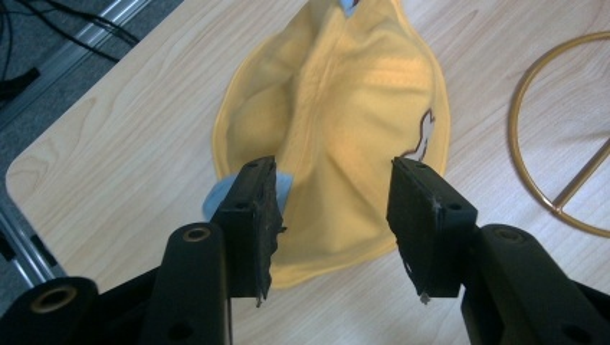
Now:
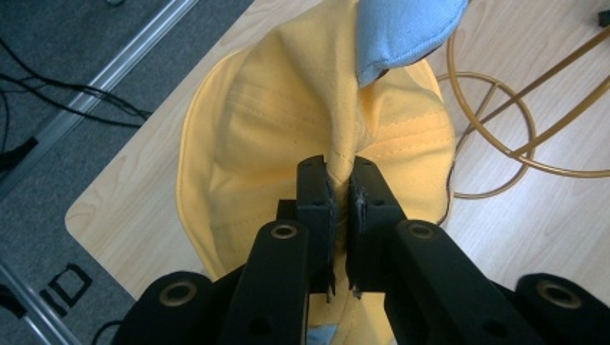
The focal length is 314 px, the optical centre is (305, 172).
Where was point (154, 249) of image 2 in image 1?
[121, 235]
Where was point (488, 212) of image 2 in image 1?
out of view
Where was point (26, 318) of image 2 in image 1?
[14, 261]
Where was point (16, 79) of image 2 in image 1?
[23, 0]
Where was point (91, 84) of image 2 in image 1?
[102, 14]
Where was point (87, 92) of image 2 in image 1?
[97, 24]
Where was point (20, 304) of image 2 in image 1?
[10, 246]
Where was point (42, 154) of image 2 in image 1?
[44, 88]
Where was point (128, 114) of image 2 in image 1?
hidden
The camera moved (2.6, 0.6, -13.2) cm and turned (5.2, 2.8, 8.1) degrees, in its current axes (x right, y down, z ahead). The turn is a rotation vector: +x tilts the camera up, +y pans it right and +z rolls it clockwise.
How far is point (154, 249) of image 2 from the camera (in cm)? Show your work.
In image 1: (121, 235)
Lens distortion: small
With the camera's turn undone = (121, 235) rotated by (-5.2, -2.8, -8.1) degrees = (108, 296)
Parallax in y = 296 − 249 = 47 px
Pixels from centre = 296 − 172 = 124 px
Depth = (focal length × move down − pixels from centre × move ahead) ÷ parallax = (314 × 0.6 − 124 × (-13.2)) ÷ 47 = (188.4 − (-1636.8)) ÷ 47 = 1825.2 ÷ 47 = 38.8 cm
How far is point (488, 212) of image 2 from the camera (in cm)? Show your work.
In image 1: out of view, so can't triangulate
Depth by eye ≈ 36.8 cm
